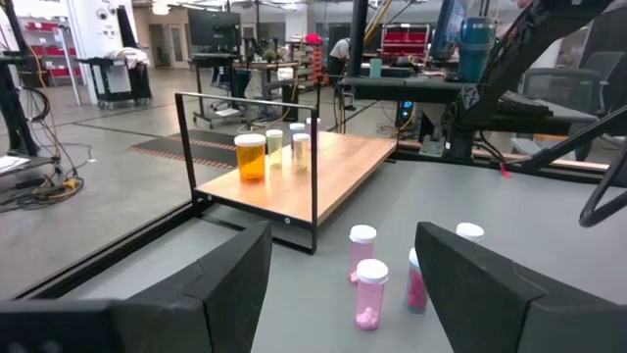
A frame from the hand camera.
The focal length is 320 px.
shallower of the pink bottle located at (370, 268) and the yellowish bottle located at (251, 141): the pink bottle
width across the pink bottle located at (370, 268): 2 cm
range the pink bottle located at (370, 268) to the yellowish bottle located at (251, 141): 28 cm
